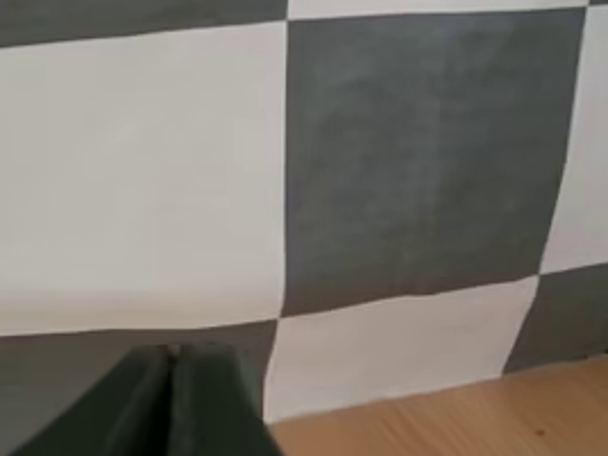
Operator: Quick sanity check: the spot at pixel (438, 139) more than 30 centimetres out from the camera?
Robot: yes
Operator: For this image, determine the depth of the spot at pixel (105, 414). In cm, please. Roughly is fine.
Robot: It's about 9 centimetres away.
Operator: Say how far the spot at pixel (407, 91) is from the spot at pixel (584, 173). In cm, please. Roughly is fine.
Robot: The distance is about 13 centimetres.
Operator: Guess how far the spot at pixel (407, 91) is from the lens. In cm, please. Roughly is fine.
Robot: Approximately 42 centimetres.
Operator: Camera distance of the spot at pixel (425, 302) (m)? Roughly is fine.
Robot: Approximately 0.50 metres.
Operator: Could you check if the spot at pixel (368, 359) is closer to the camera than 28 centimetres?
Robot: no
